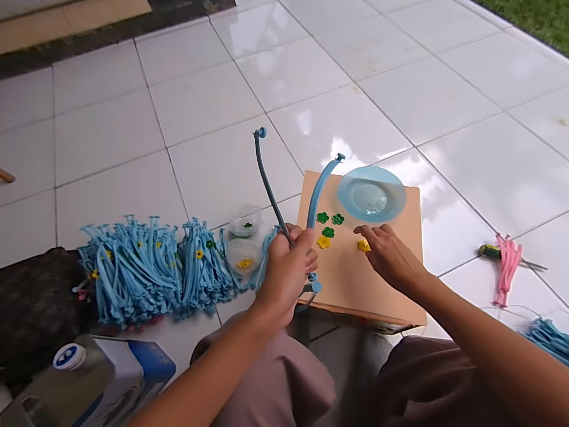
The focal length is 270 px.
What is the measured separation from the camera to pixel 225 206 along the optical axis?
0.89 metres

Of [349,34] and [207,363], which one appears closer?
[207,363]

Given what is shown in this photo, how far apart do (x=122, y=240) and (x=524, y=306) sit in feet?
3.17

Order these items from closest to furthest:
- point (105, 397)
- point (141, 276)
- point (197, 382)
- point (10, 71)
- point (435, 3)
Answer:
point (197, 382), point (105, 397), point (141, 276), point (10, 71), point (435, 3)

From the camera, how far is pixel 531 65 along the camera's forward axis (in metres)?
1.11

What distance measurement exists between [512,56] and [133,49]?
65.99 inches

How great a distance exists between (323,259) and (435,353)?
218 millimetres

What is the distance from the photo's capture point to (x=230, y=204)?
0.90 m

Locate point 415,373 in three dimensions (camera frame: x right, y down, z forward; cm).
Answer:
(18.8, 23.1, 38.9)

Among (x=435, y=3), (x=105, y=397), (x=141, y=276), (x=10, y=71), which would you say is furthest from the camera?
(x=435, y=3)

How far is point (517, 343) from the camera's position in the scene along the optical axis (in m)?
0.27

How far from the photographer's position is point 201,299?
659 mm

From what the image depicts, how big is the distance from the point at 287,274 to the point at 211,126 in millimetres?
1132

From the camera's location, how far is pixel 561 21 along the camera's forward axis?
1.51 meters

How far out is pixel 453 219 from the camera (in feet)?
2.63

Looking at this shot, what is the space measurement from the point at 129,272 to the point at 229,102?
2.961ft

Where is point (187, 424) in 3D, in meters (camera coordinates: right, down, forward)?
(-0.083, 0.179, 0.229)

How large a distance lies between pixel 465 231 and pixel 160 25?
5.226 feet

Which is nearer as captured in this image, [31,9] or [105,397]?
[105,397]

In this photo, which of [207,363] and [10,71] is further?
[10,71]

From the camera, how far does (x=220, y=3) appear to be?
136.8cm

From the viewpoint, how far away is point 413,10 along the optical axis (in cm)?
142.4

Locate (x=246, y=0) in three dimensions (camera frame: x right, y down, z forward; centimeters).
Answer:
(-21.0, -117.4, 148.8)
